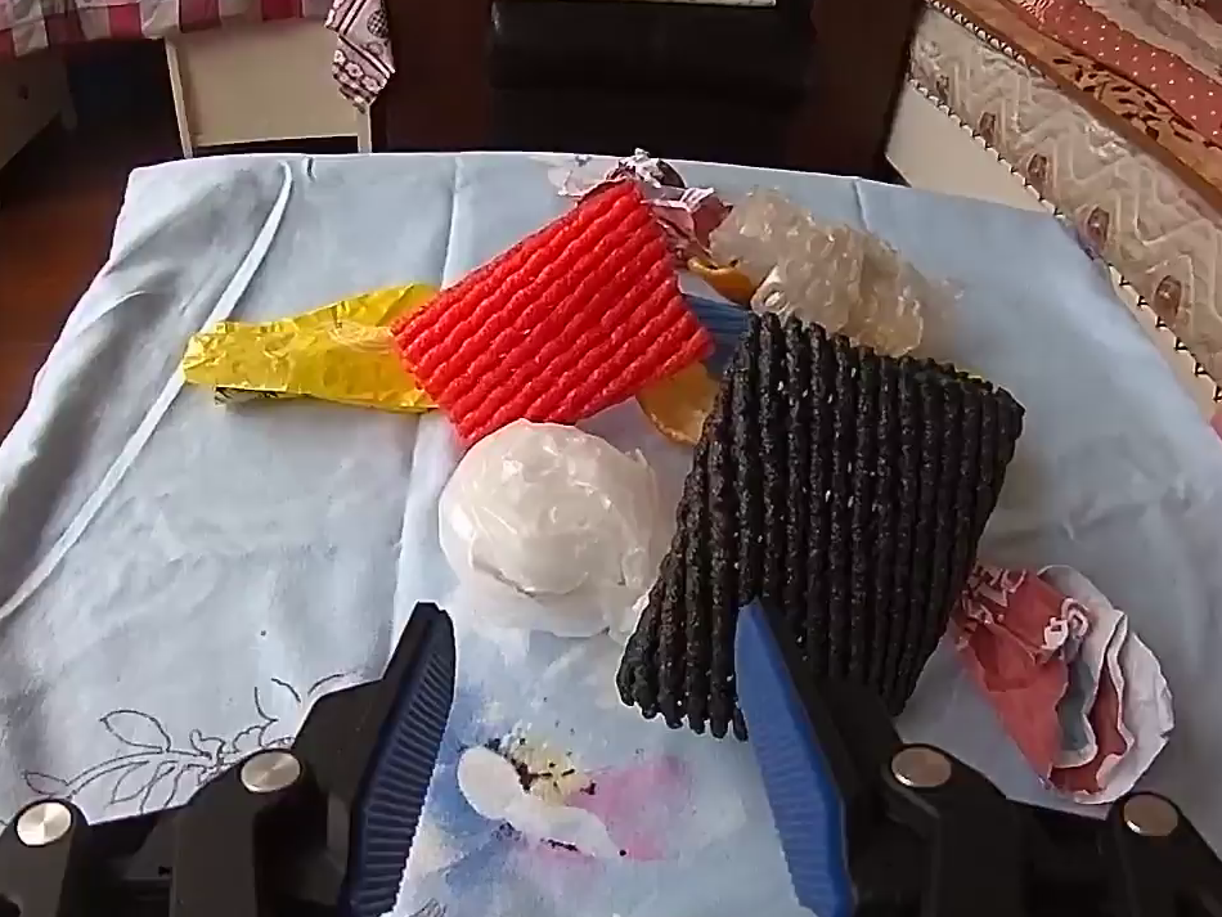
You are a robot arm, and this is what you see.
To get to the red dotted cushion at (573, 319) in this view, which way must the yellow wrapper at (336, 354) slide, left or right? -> right
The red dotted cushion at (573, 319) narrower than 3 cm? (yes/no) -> No.
